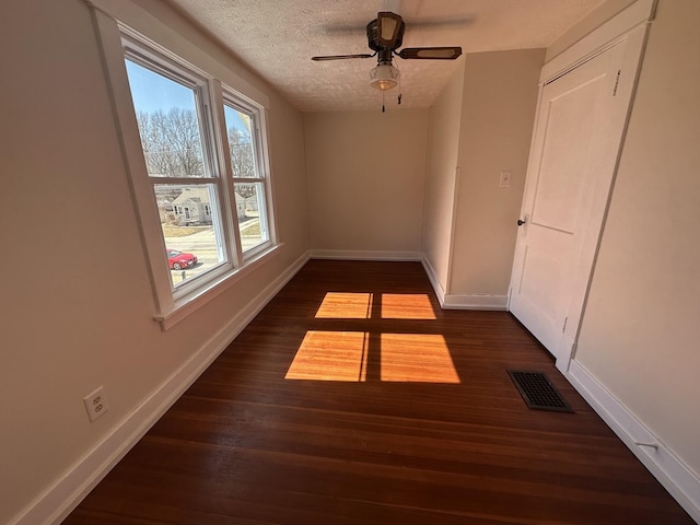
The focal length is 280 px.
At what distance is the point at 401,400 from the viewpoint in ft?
5.79

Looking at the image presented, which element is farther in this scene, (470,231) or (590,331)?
(470,231)

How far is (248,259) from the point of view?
284 cm

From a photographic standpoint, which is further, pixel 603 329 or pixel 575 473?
pixel 603 329

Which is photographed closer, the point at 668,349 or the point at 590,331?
the point at 668,349

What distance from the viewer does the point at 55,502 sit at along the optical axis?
1142 millimetres

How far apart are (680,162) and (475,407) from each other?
61.3 inches

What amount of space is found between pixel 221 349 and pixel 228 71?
2.25 m

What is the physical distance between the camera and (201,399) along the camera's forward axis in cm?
180

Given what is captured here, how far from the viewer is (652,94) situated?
53.9 inches

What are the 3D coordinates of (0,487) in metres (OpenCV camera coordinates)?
(-1.21, 0.78, 0.98)

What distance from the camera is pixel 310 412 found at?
168 cm

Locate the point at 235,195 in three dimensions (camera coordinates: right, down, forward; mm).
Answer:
(-1032, -607, 2551)

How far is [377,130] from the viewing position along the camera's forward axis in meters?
4.29

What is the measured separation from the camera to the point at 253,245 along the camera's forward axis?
3.06 metres

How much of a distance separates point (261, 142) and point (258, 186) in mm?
469

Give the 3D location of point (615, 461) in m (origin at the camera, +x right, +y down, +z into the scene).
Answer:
(1.29, 0.96, 1.37)

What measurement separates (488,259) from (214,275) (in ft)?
8.32

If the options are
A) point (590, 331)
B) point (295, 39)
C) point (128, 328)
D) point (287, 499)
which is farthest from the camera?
point (295, 39)

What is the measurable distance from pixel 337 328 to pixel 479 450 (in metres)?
1.46

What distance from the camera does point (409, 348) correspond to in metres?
2.31

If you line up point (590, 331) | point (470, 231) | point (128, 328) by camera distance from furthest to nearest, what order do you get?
point (470, 231) → point (590, 331) → point (128, 328)

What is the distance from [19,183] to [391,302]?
2.81 meters
